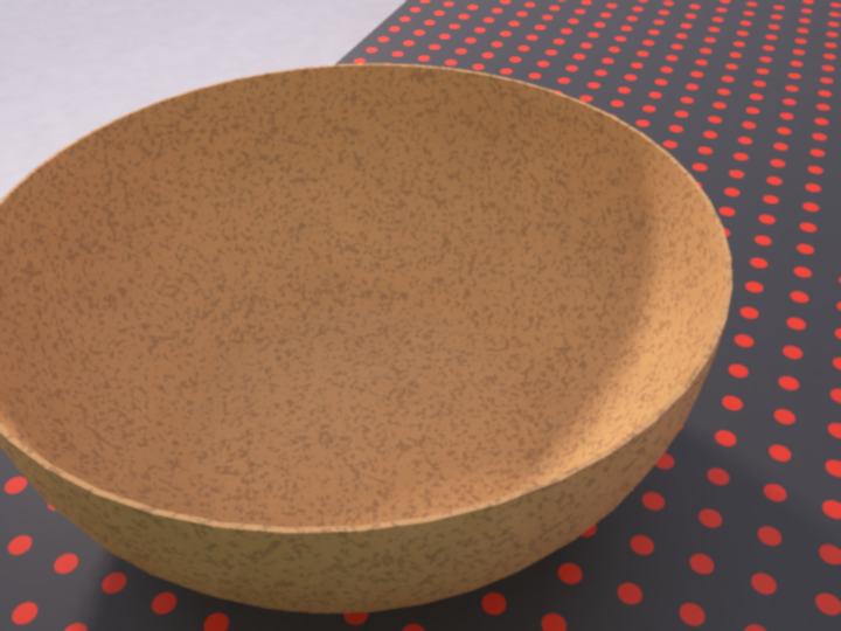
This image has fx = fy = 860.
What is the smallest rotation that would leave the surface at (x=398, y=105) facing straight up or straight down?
Around 83°.
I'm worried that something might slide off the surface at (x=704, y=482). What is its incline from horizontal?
Around 0°.
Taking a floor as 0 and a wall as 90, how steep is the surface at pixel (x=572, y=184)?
Around 75°.
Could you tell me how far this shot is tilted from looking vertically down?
Around 50°.
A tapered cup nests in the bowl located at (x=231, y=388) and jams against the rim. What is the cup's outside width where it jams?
Around 246 millimetres.
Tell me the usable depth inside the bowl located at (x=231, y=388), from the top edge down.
Around 95 millimetres.
